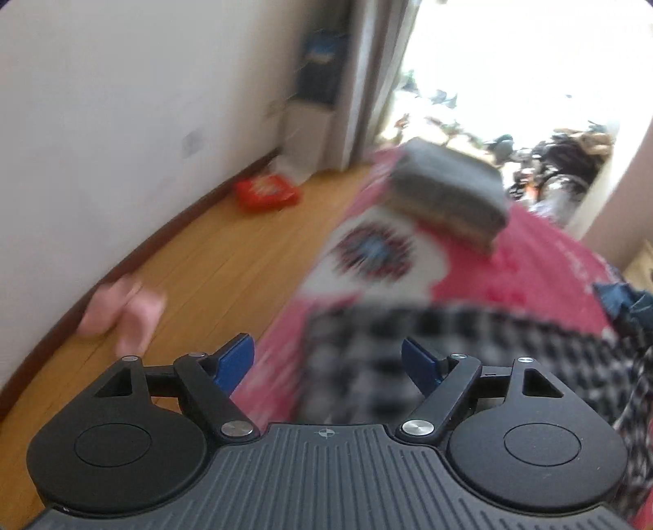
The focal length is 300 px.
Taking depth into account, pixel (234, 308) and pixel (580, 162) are 219.8 centimeters apart.
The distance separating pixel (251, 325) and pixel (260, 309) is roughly 6.1 centimeters.
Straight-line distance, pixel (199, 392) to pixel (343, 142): 142.8 centimeters.
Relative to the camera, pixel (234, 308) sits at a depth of 86.9 centimeters.
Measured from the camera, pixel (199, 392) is 7.3 centimeters away.
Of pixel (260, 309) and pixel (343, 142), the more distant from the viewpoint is pixel (343, 142).
